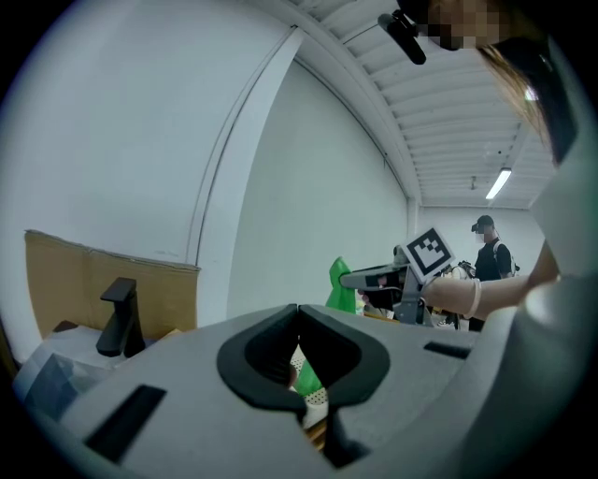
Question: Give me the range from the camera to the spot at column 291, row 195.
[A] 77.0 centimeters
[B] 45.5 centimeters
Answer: A

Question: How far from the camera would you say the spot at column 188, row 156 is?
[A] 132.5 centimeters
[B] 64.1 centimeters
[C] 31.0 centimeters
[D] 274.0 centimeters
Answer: C

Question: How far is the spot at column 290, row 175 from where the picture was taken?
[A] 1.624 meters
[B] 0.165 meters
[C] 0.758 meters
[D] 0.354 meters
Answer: C

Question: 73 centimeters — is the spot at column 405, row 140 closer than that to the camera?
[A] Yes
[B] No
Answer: B

